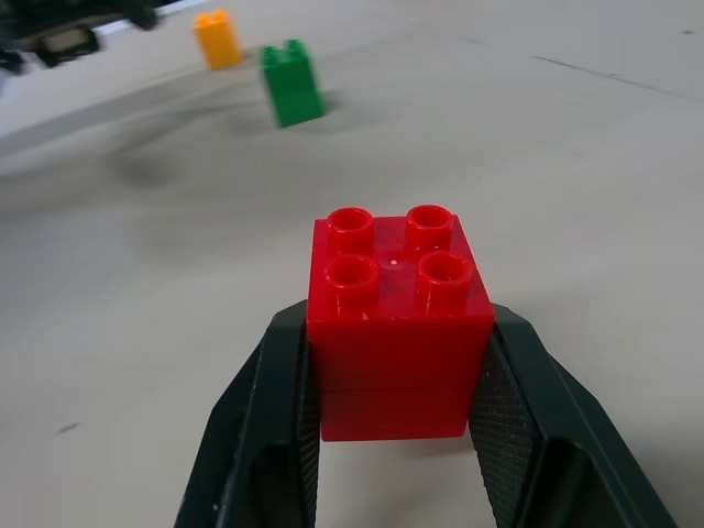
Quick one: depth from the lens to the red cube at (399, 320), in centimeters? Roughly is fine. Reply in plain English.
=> The red cube at (399, 320) sits 7 cm from the camera.
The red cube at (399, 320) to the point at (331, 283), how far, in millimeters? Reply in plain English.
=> The vector from the red cube at (399, 320) to the point at (331, 283) has a length of 12 mm.
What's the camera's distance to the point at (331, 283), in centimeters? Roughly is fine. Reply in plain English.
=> The distance from the camera to the point at (331, 283) is 7 cm.
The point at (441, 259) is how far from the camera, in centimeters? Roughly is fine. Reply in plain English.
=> From the viewpoint of this photo, the point at (441, 259) is 7 cm away.
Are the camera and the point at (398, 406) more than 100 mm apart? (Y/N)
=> N.
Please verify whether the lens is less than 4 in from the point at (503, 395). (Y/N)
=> Y.
